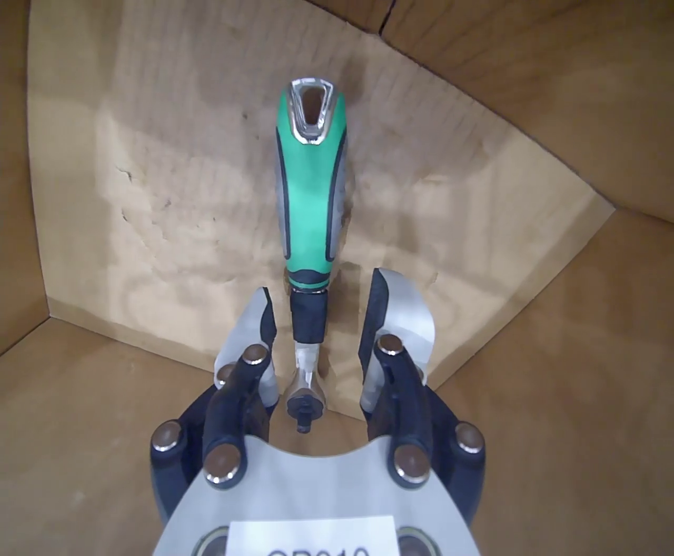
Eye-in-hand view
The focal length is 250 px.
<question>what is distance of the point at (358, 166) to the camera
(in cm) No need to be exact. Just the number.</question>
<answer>12</answer>
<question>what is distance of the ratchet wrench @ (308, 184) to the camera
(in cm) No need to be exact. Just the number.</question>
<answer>10</answer>
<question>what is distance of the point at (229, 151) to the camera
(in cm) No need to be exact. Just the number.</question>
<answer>12</answer>
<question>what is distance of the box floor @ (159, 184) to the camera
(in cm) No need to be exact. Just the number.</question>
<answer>13</answer>
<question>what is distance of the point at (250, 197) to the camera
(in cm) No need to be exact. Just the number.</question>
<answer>13</answer>
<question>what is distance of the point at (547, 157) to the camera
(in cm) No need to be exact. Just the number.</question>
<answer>11</answer>
